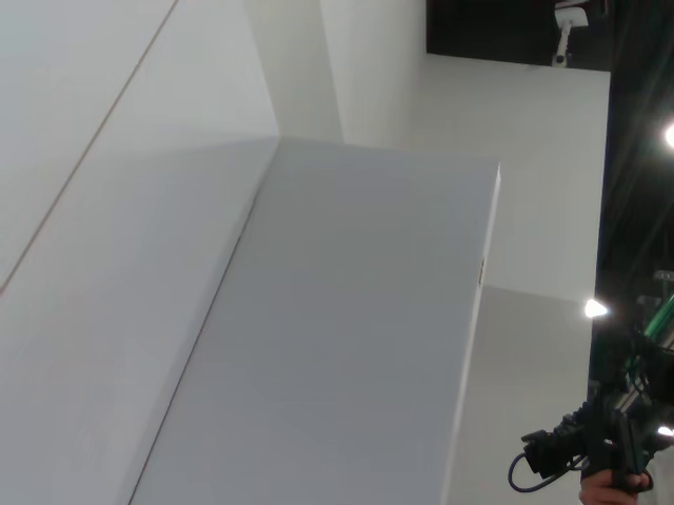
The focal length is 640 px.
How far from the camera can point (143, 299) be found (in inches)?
31.08

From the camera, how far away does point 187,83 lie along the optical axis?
0.80 metres

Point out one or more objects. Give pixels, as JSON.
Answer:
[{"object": "stand", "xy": [590, 447]}]

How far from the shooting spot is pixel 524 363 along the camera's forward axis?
1.84 metres

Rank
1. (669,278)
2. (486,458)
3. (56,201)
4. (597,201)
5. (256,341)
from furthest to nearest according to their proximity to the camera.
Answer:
(669,278)
(597,201)
(486,458)
(256,341)
(56,201)

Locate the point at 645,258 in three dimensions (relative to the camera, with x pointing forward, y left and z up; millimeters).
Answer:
(4163, -2023, -17)

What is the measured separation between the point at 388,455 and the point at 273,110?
585 millimetres

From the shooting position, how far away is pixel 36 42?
1.812 ft

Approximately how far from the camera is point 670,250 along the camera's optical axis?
4059mm

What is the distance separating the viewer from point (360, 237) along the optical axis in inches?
39.74

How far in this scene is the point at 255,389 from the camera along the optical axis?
902 millimetres

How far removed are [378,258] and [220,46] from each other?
38.1cm

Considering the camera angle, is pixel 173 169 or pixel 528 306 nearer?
pixel 173 169

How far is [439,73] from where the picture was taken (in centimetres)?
247.2

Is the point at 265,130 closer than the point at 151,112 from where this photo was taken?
No

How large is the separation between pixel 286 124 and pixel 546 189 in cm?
126.2

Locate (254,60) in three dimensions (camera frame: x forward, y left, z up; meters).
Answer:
(0.969, 0.114, 0.294)

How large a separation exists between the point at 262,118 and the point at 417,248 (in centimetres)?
32.6
